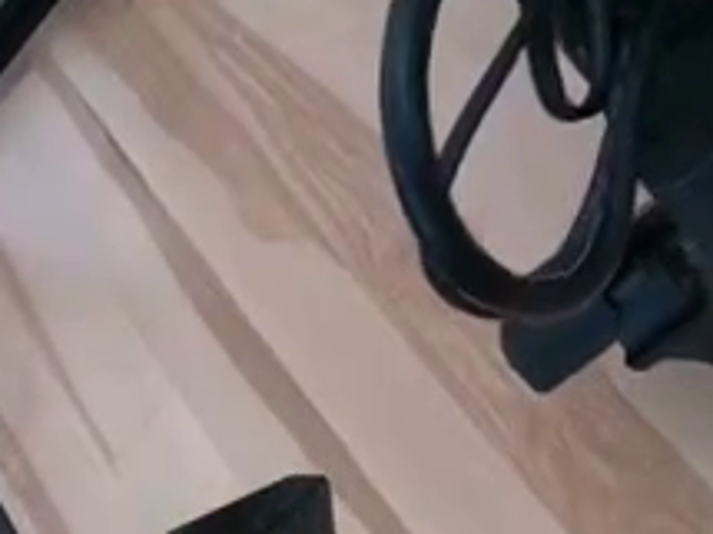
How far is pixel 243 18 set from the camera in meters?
0.495

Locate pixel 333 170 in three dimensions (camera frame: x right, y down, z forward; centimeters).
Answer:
(-0.7, -3.7, 44.5)

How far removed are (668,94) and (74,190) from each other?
35.2cm

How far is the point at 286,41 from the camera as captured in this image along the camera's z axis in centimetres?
47.8

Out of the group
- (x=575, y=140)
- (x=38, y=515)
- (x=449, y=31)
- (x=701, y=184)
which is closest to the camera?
(x=701, y=184)

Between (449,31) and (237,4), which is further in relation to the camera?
(237,4)

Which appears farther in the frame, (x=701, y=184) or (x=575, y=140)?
(x=575, y=140)

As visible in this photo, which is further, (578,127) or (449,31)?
(449,31)

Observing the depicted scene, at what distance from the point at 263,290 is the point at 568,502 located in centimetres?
15.9

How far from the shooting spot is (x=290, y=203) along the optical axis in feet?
1.488

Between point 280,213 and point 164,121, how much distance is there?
84 millimetres

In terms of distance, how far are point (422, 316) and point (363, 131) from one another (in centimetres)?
8.4

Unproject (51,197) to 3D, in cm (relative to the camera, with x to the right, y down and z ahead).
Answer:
(-13.2, -3.0, 53.6)

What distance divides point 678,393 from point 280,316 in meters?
0.169

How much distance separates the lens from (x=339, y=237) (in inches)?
17.12

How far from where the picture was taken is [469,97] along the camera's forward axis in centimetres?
41.4

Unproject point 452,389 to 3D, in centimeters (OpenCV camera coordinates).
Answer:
(3.5, 4.4, 38.7)

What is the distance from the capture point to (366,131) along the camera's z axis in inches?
17.33

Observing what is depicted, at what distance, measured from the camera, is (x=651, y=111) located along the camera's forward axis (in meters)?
0.232

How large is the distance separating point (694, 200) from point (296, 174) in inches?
10.03

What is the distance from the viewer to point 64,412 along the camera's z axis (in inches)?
19.55

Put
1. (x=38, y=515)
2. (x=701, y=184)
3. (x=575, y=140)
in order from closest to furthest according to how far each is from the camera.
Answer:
(x=701, y=184) < (x=575, y=140) < (x=38, y=515)

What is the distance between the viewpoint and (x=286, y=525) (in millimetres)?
97
